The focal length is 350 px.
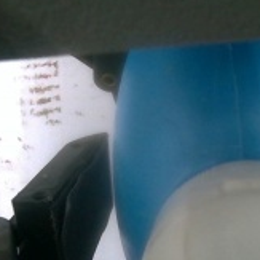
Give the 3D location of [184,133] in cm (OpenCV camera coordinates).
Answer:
(1.1, 0.1, 7.0)

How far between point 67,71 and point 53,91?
0.025 meters

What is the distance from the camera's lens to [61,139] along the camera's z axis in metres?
0.357

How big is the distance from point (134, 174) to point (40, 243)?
23 mm

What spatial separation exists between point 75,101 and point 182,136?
291mm

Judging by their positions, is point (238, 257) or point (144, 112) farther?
point (144, 112)

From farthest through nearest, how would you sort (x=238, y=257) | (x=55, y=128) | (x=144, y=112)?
(x=55, y=128)
(x=144, y=112)
(x=238, y=257)

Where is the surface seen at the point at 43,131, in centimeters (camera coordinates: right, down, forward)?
(-8.2, 0.2, 35.9)

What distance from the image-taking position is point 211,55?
0.071m

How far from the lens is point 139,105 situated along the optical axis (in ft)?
0.264

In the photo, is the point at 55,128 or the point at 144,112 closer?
the point at 144,112

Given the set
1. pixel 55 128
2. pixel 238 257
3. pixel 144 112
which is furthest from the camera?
pixel 55 128

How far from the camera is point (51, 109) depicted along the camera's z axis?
0.357 metres

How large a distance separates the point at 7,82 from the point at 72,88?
0.064 metres

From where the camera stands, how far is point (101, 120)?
1.149ft

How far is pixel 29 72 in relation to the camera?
358 millimetres

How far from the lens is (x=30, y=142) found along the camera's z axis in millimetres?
362

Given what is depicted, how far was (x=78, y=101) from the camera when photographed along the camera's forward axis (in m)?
0.352

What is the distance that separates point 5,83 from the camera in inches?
14.27

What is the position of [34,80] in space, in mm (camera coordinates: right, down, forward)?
(-90, -47, 358)
